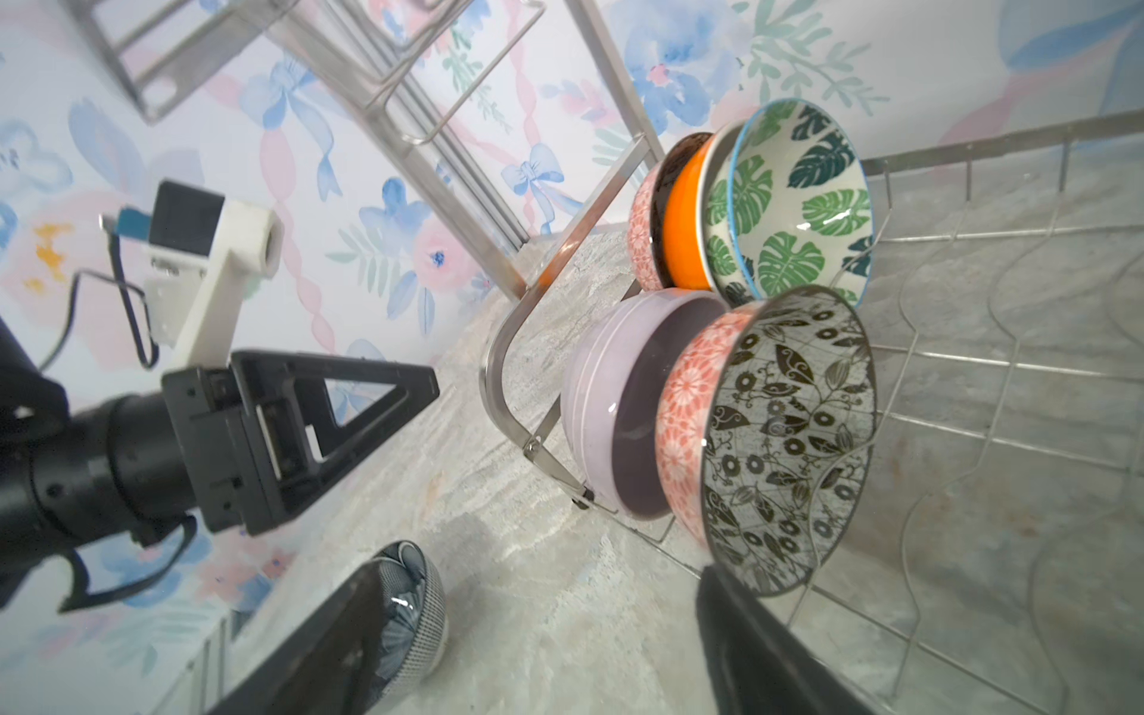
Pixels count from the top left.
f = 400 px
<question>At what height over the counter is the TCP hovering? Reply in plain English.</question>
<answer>The fingertips are 18.4 cm off the counter.</answer>
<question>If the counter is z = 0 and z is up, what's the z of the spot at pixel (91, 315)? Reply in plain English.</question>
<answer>Relative to the counter, the height of the spot at pixel (91, 315) is 34.3 cm.</answer>
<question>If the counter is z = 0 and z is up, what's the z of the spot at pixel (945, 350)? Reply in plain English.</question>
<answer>The spot at pixel (945, 350) is 0.0 cm above the counter.</answer>
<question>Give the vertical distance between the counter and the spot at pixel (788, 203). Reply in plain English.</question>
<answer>Measured up from the counter, the spot at pixel (788, 203) is at 8.1 cm.</answer>
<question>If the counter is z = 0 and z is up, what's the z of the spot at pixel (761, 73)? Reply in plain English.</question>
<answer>Relative to the counter, the height of the spot at pixel (761, 73) is 10.2 cm.</answer>
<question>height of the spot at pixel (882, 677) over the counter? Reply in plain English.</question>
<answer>Measured up from the counter, the spot at pixel (882, 677) is at 0.0 cm.</answer>
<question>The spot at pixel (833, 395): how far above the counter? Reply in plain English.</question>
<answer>The spot at pixel (833, 395) is 6.7 cm above the counter.</answer>
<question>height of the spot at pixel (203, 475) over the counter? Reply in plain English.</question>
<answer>Measured up from the counter, the spot at pixel (203, 475) is at 23.0 cm.</answer>
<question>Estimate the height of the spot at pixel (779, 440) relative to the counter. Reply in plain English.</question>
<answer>Relative to the counter, the height of the spot at pixel (779, 440) is 5.4 cm.</answer>
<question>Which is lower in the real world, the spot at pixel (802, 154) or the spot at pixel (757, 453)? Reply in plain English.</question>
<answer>The one that's lower is the spot at pixel (757, 453).</answer>
